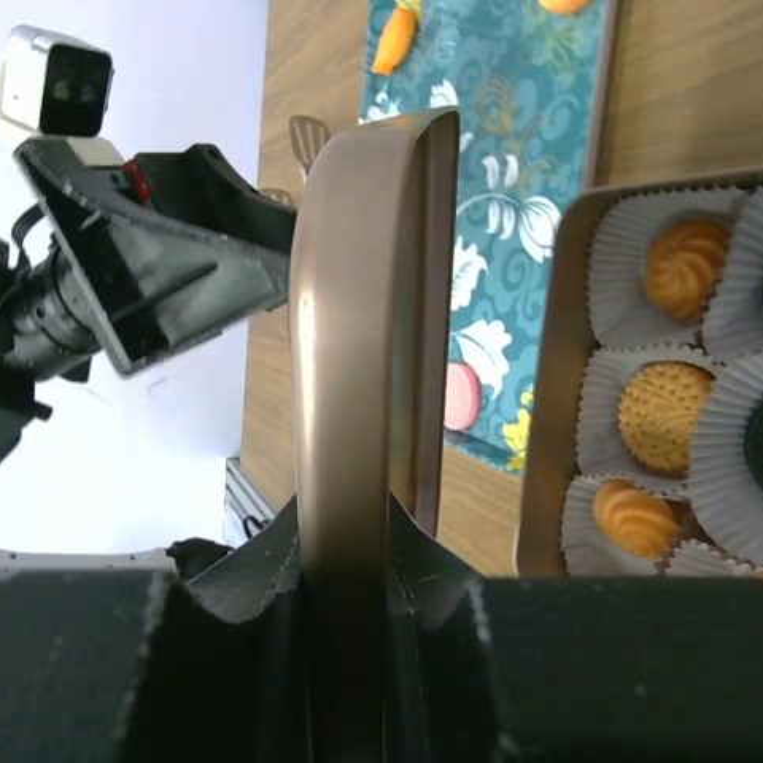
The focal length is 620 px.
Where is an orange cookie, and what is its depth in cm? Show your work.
Position in the image: (665, 396)
Endpoints: (644, 465), (674, 363)
Apparent size = √((674 - 644)² + (465 - 363)²) = 106 px
Actual size ≈ 4.4 cm
Depth = focal length × actual size / apparent size = 620 × 4.4 / 106 = 25.7 cm
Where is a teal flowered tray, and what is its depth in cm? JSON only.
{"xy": [520, 67], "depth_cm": 34.5}
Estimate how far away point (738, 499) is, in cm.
21.6
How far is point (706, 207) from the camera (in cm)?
22.8
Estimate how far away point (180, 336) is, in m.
0.242
